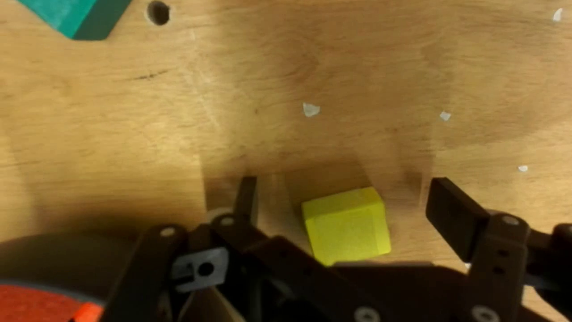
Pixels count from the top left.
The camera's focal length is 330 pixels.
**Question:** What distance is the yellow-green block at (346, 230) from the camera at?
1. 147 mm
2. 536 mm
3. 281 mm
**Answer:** 1.

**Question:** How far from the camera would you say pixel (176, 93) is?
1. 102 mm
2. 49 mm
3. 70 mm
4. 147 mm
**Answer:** 4.

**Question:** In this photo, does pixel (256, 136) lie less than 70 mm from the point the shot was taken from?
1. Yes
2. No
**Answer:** 2.

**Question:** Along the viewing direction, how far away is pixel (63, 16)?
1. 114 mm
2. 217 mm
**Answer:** 1.

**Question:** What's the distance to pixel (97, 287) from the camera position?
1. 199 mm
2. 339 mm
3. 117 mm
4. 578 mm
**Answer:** 3.

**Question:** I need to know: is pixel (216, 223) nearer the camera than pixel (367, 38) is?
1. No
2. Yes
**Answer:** 2.

